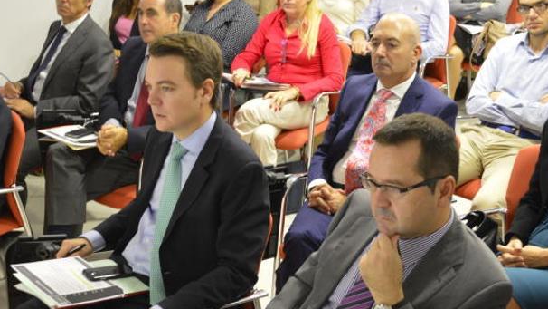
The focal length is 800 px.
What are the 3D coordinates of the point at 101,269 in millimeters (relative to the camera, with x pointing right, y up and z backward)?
(-531, -354, -2452)

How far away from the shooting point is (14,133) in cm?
340

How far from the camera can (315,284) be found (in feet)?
6.70

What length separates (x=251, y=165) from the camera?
7.58 feet

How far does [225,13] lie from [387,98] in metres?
2.26

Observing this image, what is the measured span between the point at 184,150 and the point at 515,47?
2243mm

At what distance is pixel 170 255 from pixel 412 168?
2.79 feet

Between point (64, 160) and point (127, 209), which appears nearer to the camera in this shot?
point (127, 209)

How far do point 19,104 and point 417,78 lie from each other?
7.87 feet

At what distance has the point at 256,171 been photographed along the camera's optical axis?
2313mm

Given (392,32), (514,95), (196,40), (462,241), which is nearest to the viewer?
(462,241)

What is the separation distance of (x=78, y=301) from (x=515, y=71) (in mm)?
2635

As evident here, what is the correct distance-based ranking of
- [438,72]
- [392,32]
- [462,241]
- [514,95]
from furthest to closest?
[438,72]
[514,95]
[392,32]
[462,241]

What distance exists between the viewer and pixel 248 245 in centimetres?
229

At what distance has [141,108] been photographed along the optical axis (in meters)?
4.01

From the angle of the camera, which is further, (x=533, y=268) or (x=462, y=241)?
(x=533, y=268)

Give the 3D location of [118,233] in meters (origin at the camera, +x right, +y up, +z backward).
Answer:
(-0.52, -0.26, -2.67)

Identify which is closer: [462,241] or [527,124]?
[462,241]

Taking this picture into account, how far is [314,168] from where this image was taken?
343 centimetres

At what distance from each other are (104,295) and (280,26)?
2971 millimetres

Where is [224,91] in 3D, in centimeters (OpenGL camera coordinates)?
(-30, 38, -489)

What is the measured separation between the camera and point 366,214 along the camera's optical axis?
2.05m

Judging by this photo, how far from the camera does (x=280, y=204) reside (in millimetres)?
2887
